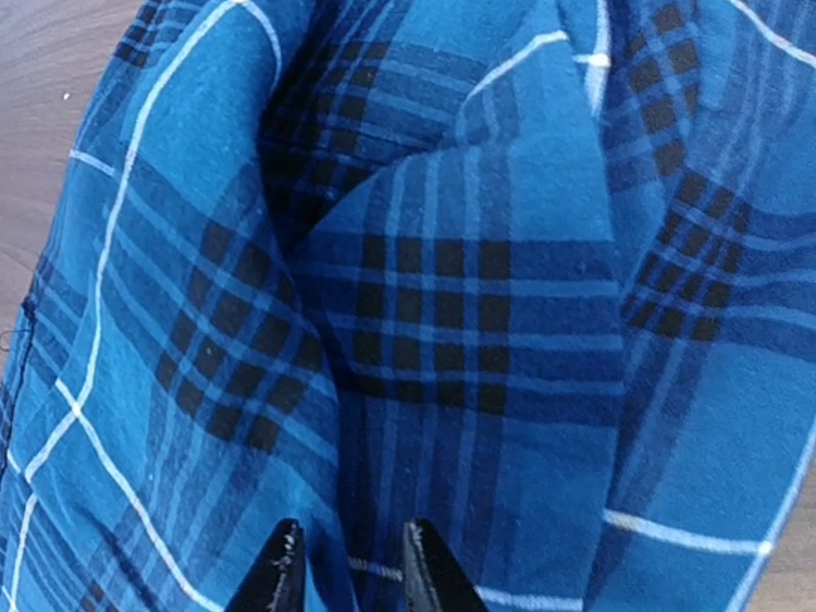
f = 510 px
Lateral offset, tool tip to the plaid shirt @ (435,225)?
0.016 m right
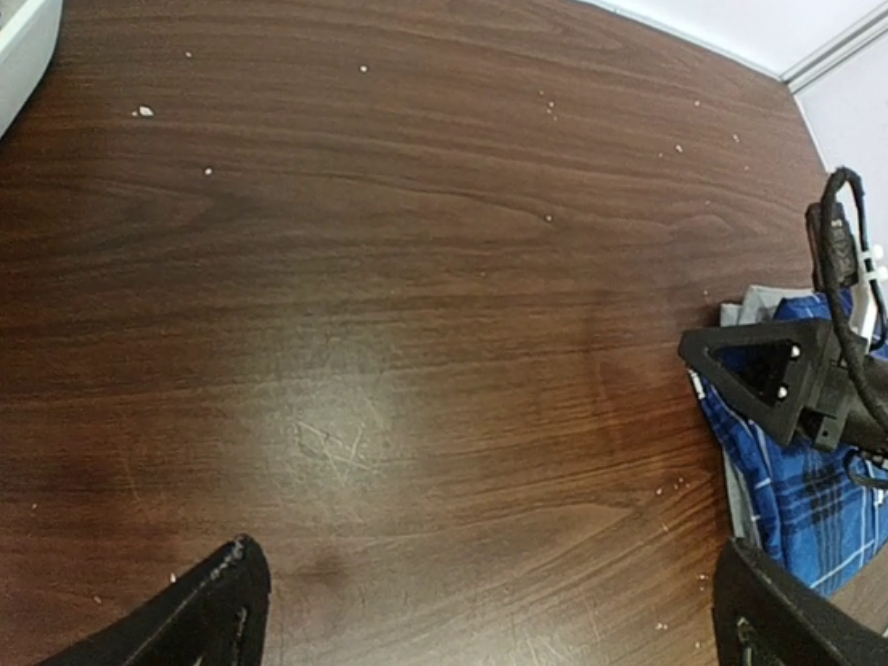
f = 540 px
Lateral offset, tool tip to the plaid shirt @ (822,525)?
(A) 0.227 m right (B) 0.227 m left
A
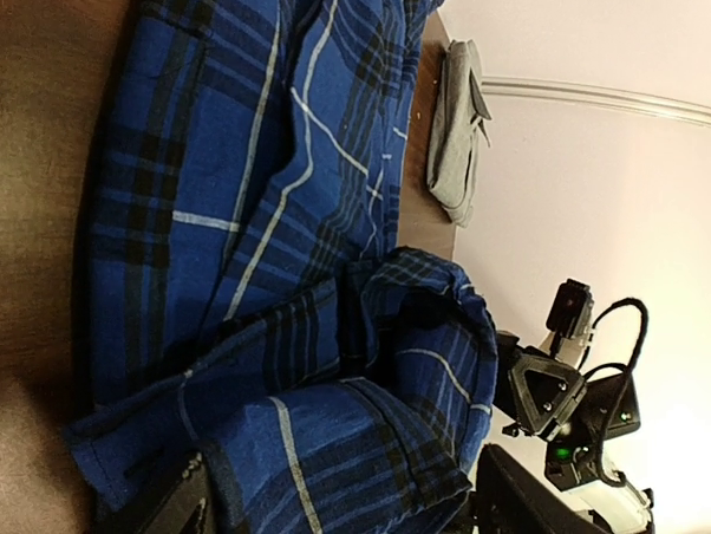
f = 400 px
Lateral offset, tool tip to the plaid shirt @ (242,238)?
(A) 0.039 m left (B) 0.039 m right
A
